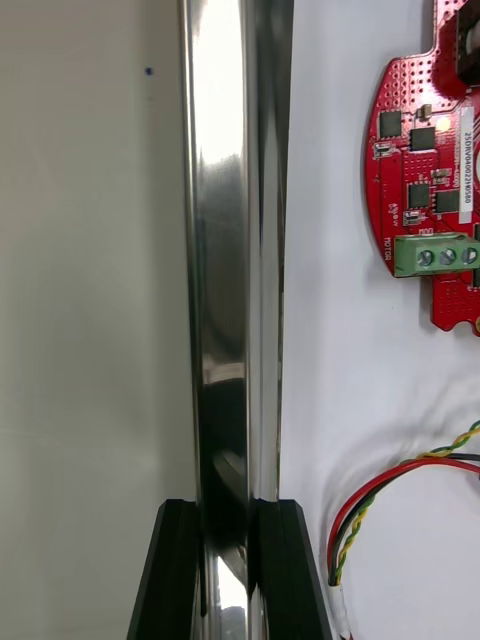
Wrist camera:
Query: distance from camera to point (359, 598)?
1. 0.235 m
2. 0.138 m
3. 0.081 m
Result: 2
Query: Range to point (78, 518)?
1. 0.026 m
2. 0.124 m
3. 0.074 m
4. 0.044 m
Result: 2
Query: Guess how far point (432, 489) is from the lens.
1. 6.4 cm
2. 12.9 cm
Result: 2
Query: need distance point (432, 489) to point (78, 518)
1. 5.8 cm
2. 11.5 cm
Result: 2
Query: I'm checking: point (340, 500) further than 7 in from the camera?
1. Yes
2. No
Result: 2
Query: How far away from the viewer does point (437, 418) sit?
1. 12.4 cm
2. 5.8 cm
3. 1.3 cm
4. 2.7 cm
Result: 1
